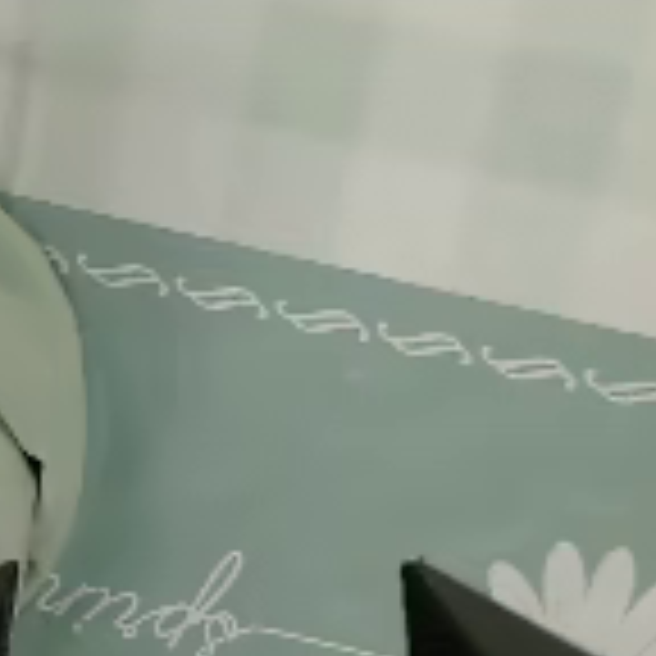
Which object has the greater depth, the spot at pixel [166, 521] or the spot at pixel [485, 612]? The spot at pixel [166, 521] is further away.
How far into the scene is the spot at pixel [480, 612], counting from the camera? Depth: 171 mm.
depth of the spot at pixel [653, 20] 352 mm, roughly.
For this image, is the spot at pixel [576, 548] less than 200 mm away from the camera? no
Is the camera more than 600 mm away from the spot at pixel [211, 594]? no
